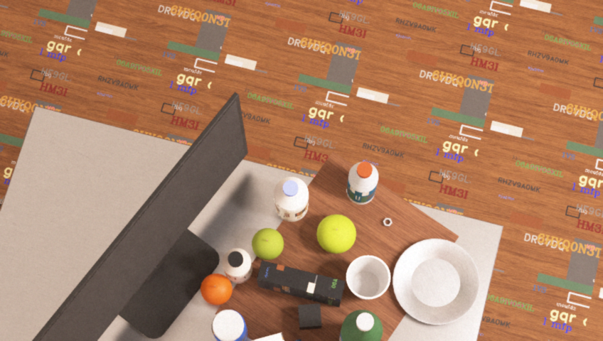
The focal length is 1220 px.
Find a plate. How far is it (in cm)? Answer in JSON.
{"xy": [436, 281], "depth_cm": 245.0}
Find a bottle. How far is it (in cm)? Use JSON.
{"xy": [362, 182], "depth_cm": 236.4}
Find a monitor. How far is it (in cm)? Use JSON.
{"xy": [156, 245], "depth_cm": 227.0}
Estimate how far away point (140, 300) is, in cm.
243.6
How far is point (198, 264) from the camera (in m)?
2.46
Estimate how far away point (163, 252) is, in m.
2.35
